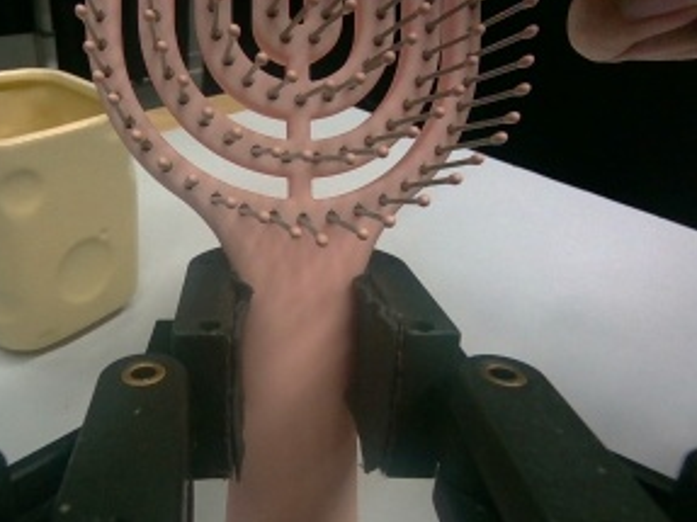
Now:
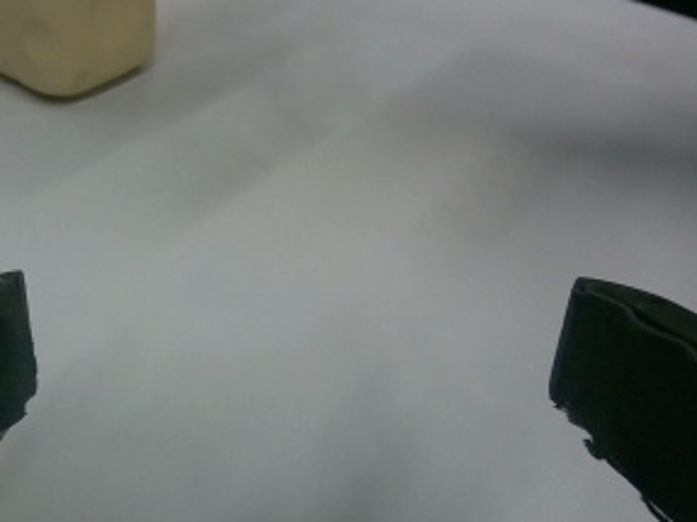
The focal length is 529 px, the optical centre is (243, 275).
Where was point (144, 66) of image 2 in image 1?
[125, 307]
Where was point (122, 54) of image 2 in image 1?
[96, 304]
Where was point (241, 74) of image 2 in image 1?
hidden
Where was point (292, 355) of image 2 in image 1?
out of view
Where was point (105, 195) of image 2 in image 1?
hidden
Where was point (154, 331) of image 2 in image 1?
out of view
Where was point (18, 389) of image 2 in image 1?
on the gripper
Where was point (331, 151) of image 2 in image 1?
hidden
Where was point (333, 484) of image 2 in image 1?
out of view
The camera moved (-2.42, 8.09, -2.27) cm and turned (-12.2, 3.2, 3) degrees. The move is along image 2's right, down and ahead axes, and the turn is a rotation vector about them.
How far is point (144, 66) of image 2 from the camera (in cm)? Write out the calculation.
Match in image 1: (125, 307)
Lens distortion: small
With the camera's turn undone = (125, 307) rotated by (12.2, -3.2, -3) degrees = (91, 200)
Disparity in y = 200 - 66 = 134 px
Pixels from centre = 200 - 275 = -75 px
Depth = (focal length * move down - pixels from centre * move ahead) / disparity = (529 * 8.09 - (-75) * (-2.27)) / 134 = (4279.61 - 170.25) / 134 = 4109.36 / 134 = 30.7 cm
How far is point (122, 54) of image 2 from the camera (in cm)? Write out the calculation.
Match in image 1: (96, 304)
Lens distortion: small
With the camera's turn undone = (96, 304) rotated by (12.2, -3.2, -3) degrees = (61, 199)
Disparity in y = 199 - 54 = 145 px
Pixels from centre = 199 - 275 = -76 px
Depth = (focal length * move down - pixels from centre * move ahead) / disparity = (529 * 8.09 - (-76) * (-2.27)) / 145 = (4279.61 - 172.52) / 145 = 4107.09 / 145 = 28.3 cm
